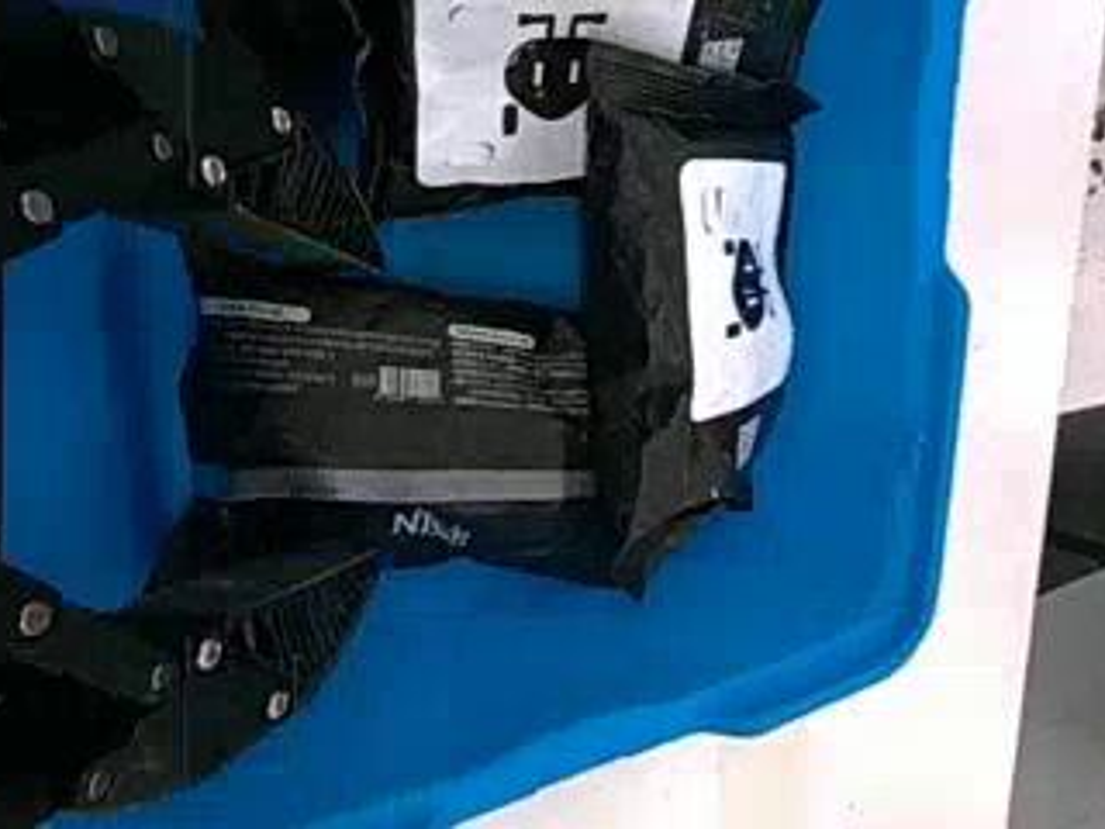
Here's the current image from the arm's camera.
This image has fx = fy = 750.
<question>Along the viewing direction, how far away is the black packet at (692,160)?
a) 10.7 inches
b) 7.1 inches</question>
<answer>b)</answer>
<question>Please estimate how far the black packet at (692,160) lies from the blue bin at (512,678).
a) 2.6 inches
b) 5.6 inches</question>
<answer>b)</answer>
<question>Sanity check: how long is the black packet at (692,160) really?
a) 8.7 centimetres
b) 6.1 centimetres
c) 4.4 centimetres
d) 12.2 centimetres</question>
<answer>d)</answer>
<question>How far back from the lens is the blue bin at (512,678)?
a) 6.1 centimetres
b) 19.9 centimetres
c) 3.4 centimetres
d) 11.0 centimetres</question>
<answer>b)</answer>
